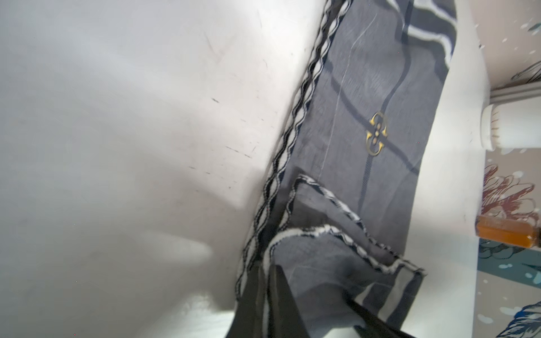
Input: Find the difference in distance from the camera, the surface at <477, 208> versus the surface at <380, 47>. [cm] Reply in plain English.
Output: Something like 33.1 cm.
